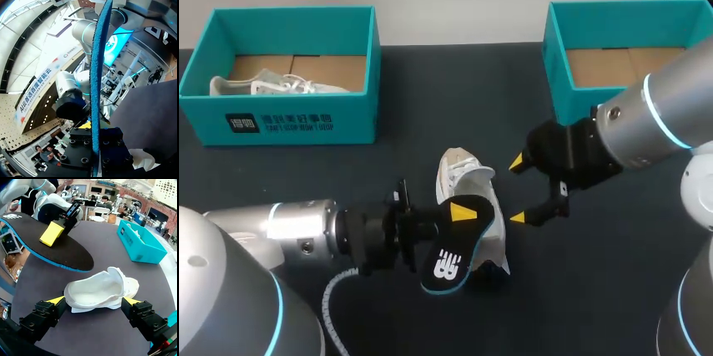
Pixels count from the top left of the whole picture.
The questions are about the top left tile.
The camera sees the point at (148,130) at a depth of 208 millimetres.
The distance from the point at (53,88) to the point at (128,54) is 6560 millimetres.
In camera coordinates, the point at (53,88) has a depth of 6802 millimetres.
The distance between the lens and the point at (139,99) is 479 millimetres.
Seen from the camera, of the point at (151,124) and the point at (78,56) the further one is the point at (78,56).
The point at (64,90) has a depth from the camera of 277 millimetres.
The distance between the lens and the point at (128,54) is 3120 millimetres.
Measured point to point, the point at (64,90) and the point at (148,130) are 369 millimetres apart.
